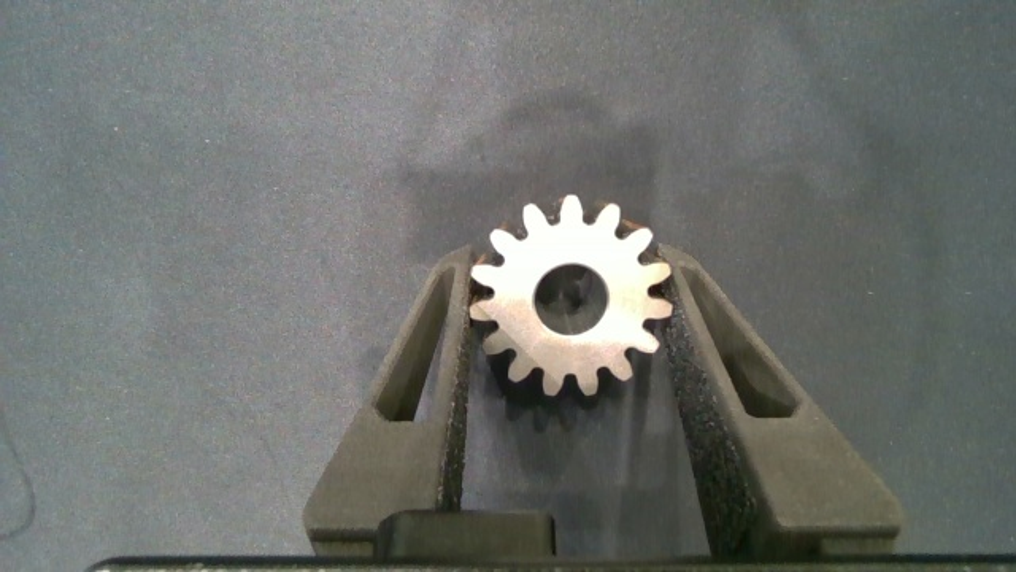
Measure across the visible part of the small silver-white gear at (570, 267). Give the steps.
Real span ≈ 3.8 cm
Endpoints: (570, 196), (570, 374)
Span in the image = 374 - 196 = 178 px
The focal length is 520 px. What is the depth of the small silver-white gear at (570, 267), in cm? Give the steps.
Distance = focal length * real span / span in the image = 520 * 3.8 / 178 = 11.1 cm
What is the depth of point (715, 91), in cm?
12.3
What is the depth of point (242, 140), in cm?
12.5
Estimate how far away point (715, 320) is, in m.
0.10
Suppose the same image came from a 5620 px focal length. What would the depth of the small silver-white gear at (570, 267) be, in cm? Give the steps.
Distance = focal length * real span / span in the image = 5620 * 3.8 / 178 = 120.0 cm
